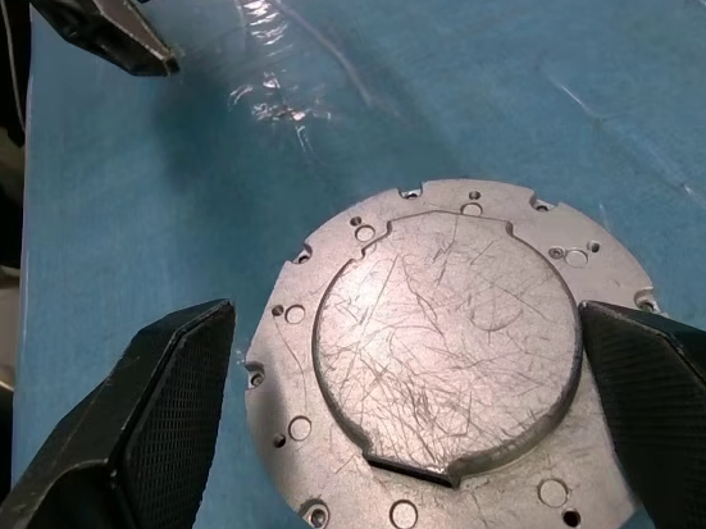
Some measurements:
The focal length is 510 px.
Input: Can you tell how far the lid at x=447, y=359 is from the camera? Report lengths in metres. Return JSON.
Output: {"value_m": 0.095}
Input: What's the depth to the spot at pixel x=624, y=392? Report lengths in metres. Return JSON.
Output: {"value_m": 0.085}
Input: Which of the spot at pixel x=650, y=28 and the spot at pixel x=622, y=402 is at the greater distance from the camera? Return JSON.
Output: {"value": "spot at pixel x=650, y=28"}
Input: Which is nearest the camera out of the spot at pixel x=569, y=60 and the spot at pixel x=700, y=491? Return JSON.
Output: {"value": "spot at pixel x=700, y=491"}
Input: Does the spot at pixel x=441, y=131 lie beyond 0.5 meters of the camera? Return JSON.
Output: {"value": false}
Input: distance the spot at pixel x=559, y=41 and the lid at x=447, y=359
Report lengths in metres. Return JSON.
Output: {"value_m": 0.188}
